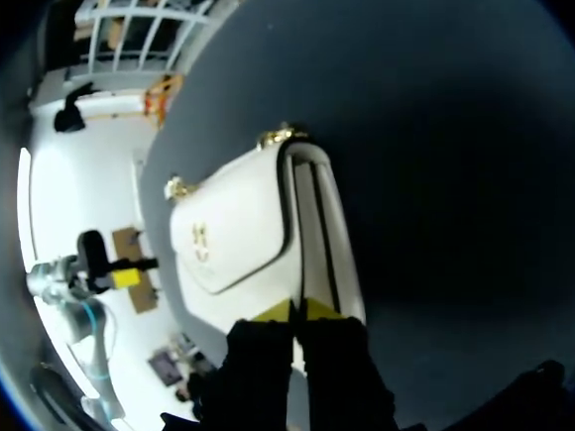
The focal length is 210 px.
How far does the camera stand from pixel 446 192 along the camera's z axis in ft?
0.278

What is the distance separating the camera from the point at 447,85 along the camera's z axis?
70 mm

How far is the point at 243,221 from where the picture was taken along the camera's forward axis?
0.409 ft

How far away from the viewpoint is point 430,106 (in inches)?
3.16

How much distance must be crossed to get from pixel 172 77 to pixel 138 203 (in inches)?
81.06

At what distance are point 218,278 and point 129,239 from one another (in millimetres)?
2201

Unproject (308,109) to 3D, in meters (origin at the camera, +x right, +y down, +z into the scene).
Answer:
(0.014, -0.074, 0.134)

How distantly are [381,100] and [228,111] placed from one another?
0.162m

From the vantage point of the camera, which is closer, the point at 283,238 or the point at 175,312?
the point at 283,238

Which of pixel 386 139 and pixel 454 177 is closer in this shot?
pixel 454 177

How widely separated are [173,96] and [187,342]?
348.5 centimetres

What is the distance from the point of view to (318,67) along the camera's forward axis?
0.121 meters

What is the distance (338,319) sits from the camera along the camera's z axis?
78 millimetres

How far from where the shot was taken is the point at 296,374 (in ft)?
0.672

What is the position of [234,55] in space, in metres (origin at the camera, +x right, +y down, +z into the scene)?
(-0.061, -0.178, 0.182)

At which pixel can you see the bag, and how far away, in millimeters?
[238,234], 130 millimeters

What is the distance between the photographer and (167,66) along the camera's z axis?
234.0 cm

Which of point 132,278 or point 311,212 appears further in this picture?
point 132,278
